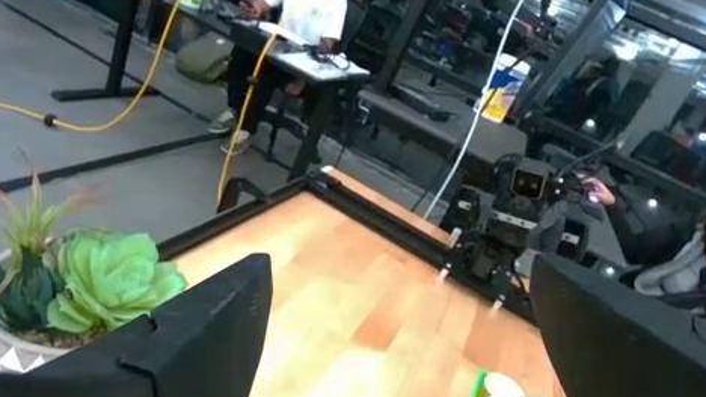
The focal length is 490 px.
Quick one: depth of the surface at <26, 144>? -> 2.292 m
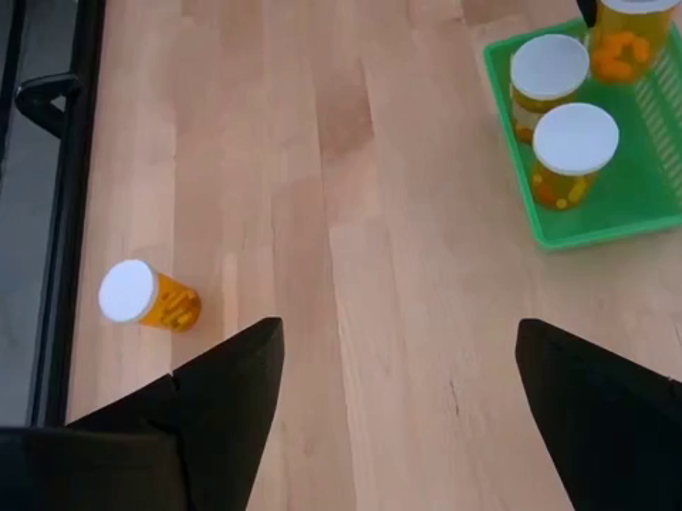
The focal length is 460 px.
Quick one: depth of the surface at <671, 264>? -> 0.295 m
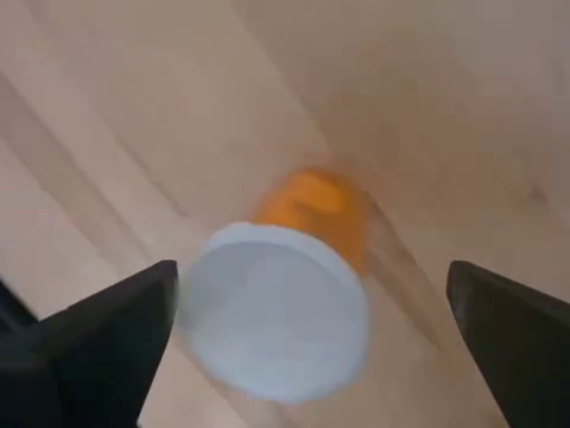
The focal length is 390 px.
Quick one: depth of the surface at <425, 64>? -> 0.117 m
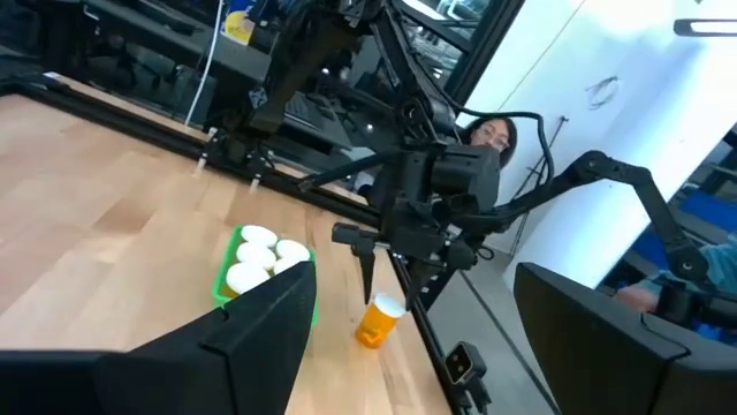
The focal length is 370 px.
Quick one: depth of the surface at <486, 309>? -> 2.828 m
